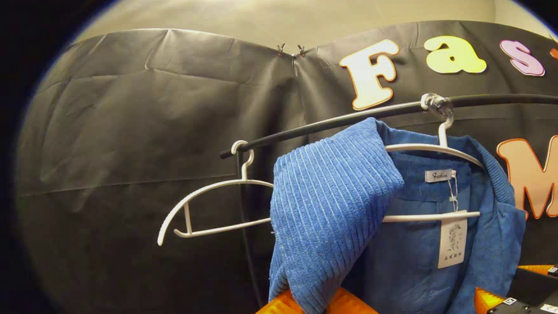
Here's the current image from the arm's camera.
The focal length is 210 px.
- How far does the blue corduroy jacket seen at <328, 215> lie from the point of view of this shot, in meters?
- 0.090m
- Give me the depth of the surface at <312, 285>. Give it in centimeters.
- 7.6cm
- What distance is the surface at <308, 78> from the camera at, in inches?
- 38.4in
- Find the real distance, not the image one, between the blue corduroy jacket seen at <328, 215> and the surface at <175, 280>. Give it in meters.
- 0.505m
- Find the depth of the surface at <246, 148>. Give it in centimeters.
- 41.7cm
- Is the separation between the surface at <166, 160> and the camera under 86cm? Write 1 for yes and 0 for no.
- 1
